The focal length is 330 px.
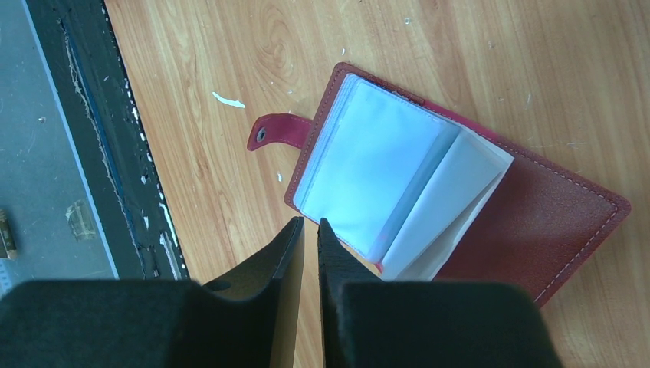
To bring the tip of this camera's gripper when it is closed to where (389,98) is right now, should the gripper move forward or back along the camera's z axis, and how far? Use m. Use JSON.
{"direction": "forward", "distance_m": 0.032}

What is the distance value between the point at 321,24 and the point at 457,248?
0.507ft

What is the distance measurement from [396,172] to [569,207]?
8.3cm

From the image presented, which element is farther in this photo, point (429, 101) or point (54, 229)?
point (54, 229)

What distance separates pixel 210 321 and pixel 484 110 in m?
0.170

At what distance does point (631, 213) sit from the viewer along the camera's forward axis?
0.150 m

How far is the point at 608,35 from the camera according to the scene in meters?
0.142

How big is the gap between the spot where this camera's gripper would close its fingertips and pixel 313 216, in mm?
71

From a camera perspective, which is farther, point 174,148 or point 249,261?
point 174,148

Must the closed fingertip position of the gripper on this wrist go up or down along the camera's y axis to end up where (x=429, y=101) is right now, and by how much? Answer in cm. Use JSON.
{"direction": "up", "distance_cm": 6.4}

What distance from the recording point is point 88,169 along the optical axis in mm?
359

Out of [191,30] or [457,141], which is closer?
[457,141]

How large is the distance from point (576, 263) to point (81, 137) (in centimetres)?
43.8

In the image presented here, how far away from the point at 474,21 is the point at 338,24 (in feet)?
0.251

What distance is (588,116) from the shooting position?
150mm

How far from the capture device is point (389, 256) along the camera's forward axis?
198mm

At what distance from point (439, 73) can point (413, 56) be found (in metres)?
0.017

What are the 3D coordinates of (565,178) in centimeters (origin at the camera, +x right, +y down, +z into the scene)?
(11.5, -0.2, 15.4)

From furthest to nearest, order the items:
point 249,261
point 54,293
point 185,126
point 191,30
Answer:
1. point 185,126
2. point 191,30
3. point 249,261
4. point 54,293

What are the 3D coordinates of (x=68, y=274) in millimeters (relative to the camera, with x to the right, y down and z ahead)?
(-338, 124, 436)

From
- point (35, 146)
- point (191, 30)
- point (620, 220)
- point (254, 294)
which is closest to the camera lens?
point (254, 294)

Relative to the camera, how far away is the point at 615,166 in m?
0.149

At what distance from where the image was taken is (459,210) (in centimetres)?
17.1

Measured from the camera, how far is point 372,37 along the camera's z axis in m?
0.190

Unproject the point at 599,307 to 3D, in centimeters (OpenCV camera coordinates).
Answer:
(13.8, 6.2, 16.2)

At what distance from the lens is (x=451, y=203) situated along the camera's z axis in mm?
173

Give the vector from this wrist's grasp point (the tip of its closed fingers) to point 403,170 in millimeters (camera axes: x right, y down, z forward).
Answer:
(51, -26, 35)
